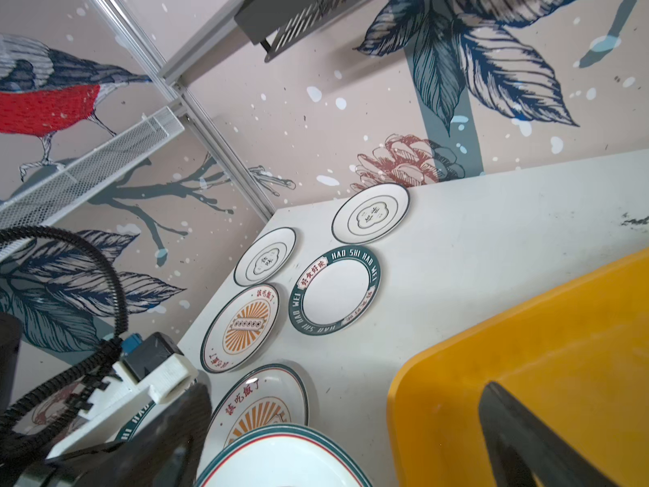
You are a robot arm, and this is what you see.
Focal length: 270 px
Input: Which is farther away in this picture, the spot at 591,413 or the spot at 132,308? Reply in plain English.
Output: Depth comparison of the spot at 591,413 and the spot at 132,308: the farther is the spot at 132,308.
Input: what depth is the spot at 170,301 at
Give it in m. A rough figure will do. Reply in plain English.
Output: The picture puts the spot at 170,301 at a depth of 0.71 meters.
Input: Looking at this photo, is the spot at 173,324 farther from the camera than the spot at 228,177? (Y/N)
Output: N
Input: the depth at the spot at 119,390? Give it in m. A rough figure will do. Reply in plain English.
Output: The distance from the camera to the spot at 119,390 comes out to 0.22 meters.
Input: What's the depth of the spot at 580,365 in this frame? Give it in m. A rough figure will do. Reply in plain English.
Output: The spot at 580,365 is at a depth of 0.24 meters.
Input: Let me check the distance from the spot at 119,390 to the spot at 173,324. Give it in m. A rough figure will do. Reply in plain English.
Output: The segment joining the spot at 119,390 and the spot at 173,324 has a length of 0.54 meters.
